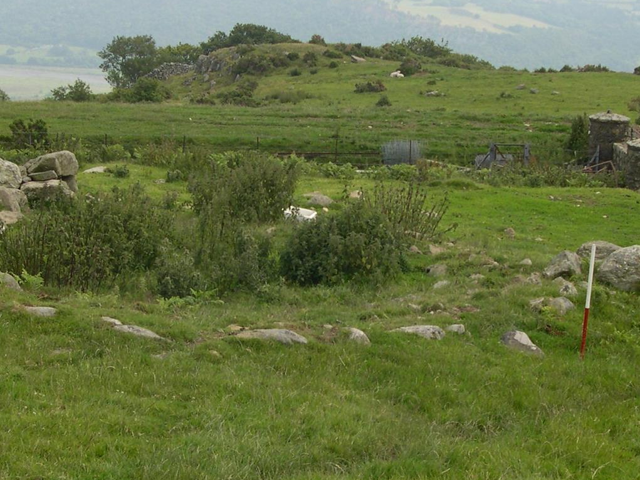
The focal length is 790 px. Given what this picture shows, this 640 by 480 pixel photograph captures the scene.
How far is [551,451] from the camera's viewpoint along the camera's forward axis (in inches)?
369

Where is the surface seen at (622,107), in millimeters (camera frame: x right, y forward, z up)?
(17234, 45468, 7566)

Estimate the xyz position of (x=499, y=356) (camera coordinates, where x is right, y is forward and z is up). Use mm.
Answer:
(2701, 12006, -1765)

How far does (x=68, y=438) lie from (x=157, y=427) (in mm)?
1012

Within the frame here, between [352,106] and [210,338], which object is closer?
[210,338]

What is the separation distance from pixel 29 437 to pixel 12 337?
281cm

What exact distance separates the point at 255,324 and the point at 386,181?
17.9 m

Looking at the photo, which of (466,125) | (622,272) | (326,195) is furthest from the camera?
(466,125)

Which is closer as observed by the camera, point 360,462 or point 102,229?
point 360,462

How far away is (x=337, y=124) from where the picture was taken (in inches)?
1711

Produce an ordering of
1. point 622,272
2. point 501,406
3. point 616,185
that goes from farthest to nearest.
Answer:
point 616,185, point 622,272, point 501,406

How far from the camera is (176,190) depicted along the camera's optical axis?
83.5 feet

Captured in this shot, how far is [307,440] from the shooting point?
8.99m

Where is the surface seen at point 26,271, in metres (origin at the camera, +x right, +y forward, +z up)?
(-5.25, 13.85, -0.56)

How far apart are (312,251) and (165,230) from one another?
10.6ft

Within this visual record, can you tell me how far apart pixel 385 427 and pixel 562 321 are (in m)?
5.04

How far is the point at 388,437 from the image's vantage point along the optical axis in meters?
9.37

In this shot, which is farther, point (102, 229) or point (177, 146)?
point (177, 146)

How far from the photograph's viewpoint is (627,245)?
65.6ft

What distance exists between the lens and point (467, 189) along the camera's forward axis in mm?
27984

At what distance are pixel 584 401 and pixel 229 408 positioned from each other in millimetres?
5035

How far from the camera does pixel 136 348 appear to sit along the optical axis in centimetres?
1084

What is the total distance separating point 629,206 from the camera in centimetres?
2524
